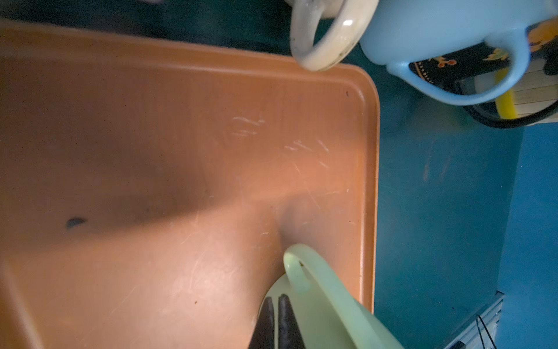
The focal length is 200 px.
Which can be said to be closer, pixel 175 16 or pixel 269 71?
pixel 175 16

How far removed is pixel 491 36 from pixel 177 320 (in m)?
0.26

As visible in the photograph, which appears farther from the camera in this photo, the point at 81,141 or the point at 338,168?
the point at 338,168

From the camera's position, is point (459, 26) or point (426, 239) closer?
point (459, 26)

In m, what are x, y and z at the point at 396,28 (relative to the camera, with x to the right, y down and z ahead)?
(0.087, -0.108, 0.140)

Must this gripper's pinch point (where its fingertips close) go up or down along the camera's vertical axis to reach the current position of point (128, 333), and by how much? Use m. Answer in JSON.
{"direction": "down", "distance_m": 0.036}

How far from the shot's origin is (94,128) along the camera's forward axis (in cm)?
10.4

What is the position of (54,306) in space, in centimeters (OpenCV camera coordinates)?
(-12.2, 6.0, 10.7)

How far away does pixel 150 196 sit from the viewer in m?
0.12

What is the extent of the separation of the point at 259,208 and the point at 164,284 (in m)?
0.08

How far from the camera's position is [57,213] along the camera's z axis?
102 millimetres

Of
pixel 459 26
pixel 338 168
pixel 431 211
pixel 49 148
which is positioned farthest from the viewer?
pixel 431 211

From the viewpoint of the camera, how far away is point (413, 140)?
232 millimetres

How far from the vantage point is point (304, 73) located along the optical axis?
15.3 cm

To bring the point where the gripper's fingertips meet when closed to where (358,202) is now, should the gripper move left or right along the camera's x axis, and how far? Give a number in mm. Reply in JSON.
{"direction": "right", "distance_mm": 87}

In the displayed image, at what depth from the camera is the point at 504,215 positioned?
407mm

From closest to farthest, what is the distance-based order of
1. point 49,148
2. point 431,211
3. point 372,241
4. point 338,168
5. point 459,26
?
point 49,148 < point 459,26 < point 338,168 < point 372,241 < point 431,211

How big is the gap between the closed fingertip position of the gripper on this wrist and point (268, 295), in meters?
0.08

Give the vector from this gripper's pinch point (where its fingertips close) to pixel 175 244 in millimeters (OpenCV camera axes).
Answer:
(-66, -16, 34)

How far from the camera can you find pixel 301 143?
16.1 cm

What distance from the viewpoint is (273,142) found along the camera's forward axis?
150 millimetres

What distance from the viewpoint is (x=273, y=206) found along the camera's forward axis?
0.518ft

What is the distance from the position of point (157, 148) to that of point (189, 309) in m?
0.11

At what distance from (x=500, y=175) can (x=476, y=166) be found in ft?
0.37

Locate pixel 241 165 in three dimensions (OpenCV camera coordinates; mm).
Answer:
(-25, -16, 142)

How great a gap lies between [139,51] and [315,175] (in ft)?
0.46

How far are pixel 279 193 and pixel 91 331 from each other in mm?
143
